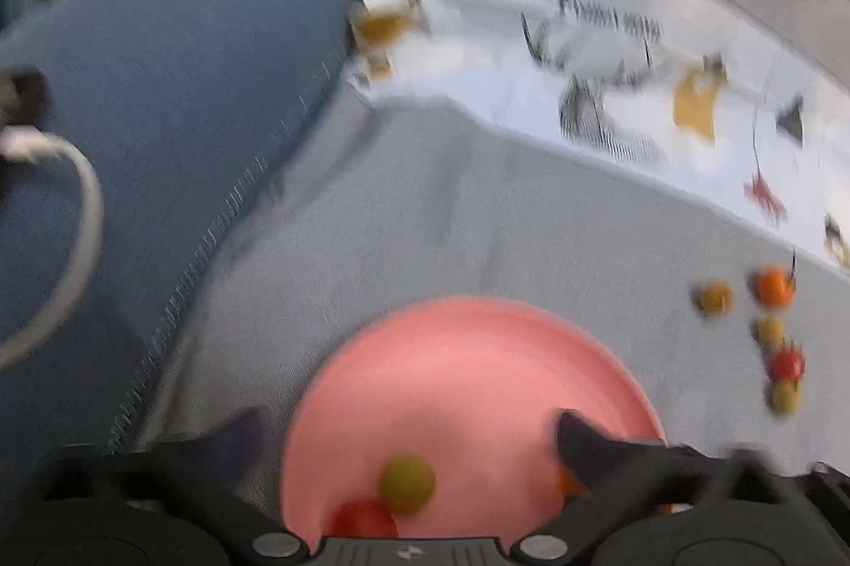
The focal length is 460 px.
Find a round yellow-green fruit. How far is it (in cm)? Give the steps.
Pixel: (406, 486)
Endpoints: (377, 484), (435, 484)
Span in the image = 435 - 377 = 58 px
Real span ~ 2.6 cm
Distance from the camera = focal length * real span / span in the image = 460 * 2.6 / 58 = 20.6 cm
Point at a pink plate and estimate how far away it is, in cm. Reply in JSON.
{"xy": [463, 384], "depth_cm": 23.8}
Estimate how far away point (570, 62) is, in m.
0.433
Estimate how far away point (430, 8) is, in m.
0.428
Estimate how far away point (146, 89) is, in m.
0.163
